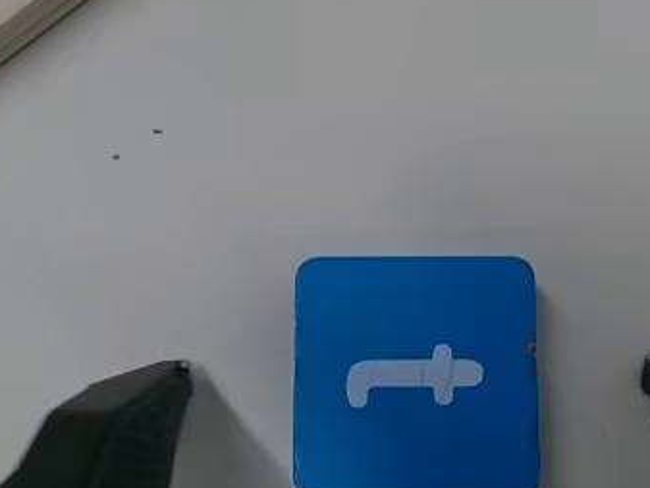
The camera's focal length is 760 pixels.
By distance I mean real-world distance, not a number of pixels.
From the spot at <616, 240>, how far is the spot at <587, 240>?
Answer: Roughly 5mm.
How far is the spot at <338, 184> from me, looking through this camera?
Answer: 125mm or so.
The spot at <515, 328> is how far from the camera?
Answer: 102mm, roughly.
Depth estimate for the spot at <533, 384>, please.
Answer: About 101mm from the camera.
